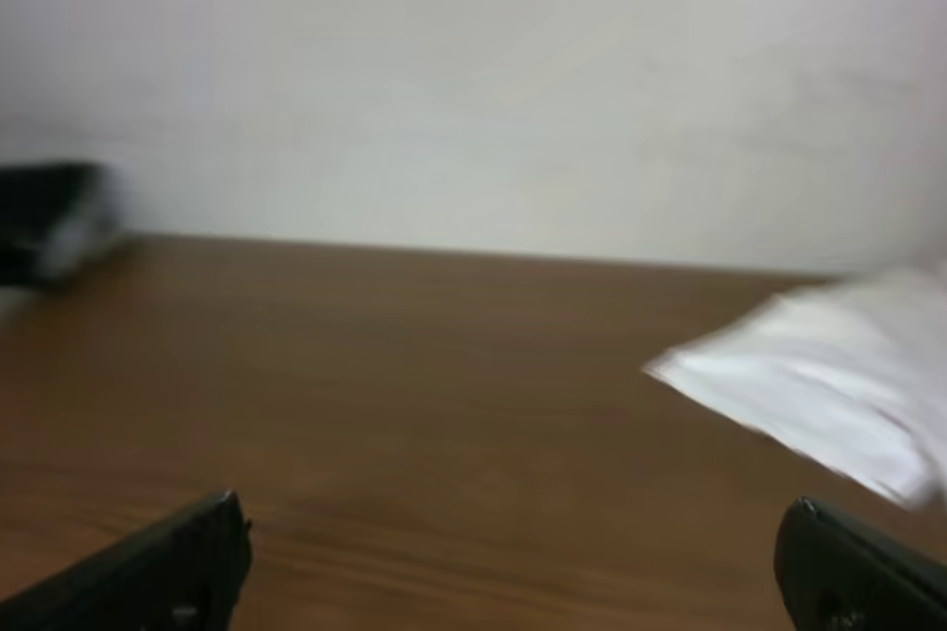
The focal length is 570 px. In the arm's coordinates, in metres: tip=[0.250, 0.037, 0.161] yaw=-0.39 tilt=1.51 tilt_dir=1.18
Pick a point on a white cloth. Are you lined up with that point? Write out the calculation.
White cloth: at (897, 370)
Spot straight below the gripper: below the image
Gap right in the image ≈ 0.274 m
Gap up in the image ≈ 0.273 m
Image right, in the arm's axes = (cos(yaw), sin(yaw)) = (cos(-0.39), sin(-0.39)) = (0.925, -0.380)
Image up, in the arm's axes = (-sin(yaw), cos(yaw)) = (0.380, 0.925)
Move = gap right × image right + gap up × image up = 0.274 × (0.925, -0.380) + 0.273 × (0.380, 0.925) = (0.357, 0.148) m
Goal = tip + move = (0.250, 0.037) + (0.357, 0.148) = (0.607, 0.185) m
Distance to move = √(0.357² + 0.148²) = 0.386 m
Lined up (within 0.02 m)? 0.386 ≥ 0.02, so no
